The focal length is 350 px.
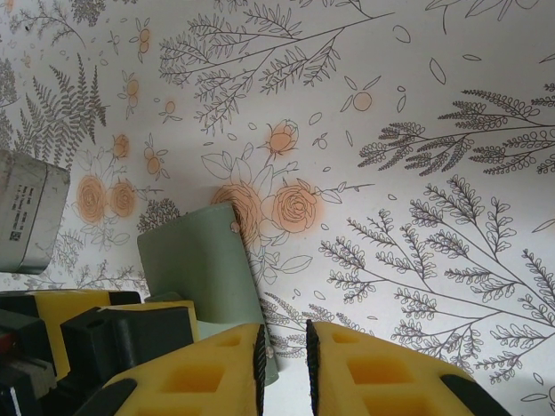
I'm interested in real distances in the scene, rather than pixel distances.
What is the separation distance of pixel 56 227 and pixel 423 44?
172 mm

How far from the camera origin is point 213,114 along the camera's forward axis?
0.215 metres

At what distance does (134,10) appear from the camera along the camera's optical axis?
0.248 meters

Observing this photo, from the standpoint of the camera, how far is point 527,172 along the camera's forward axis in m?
0.136

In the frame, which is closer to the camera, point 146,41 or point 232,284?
point 232,284

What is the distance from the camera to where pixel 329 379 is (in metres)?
0.065

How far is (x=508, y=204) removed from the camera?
0.459 feet

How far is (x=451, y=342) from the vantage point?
0.154 metres

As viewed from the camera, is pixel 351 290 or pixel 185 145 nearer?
pixel 351 290

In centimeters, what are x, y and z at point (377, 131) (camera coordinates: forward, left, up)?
(16.5, -4.8, 3.7)

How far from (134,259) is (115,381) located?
0.211 metres

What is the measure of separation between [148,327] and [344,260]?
96 millimetres

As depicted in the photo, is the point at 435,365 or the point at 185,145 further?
the point at 185,145

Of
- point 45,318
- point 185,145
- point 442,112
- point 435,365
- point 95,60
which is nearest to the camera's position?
point 435,365

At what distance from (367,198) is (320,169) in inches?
1.15

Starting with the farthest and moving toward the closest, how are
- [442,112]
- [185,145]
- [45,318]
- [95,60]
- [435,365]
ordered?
[95,60] > [185,145] > [45,318] > [442,112] > [435,365]

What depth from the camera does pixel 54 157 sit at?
1.019ft

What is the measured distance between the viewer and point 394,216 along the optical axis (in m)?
0.164

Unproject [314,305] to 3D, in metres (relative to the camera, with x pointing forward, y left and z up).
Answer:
(0.187, -0.020, -0.052)

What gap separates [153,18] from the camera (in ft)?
0.782

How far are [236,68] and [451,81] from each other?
119 mm

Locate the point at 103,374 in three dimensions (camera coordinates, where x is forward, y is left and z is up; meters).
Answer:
(0.129, 0.065, -0.062)

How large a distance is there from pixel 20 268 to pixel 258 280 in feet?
0.379
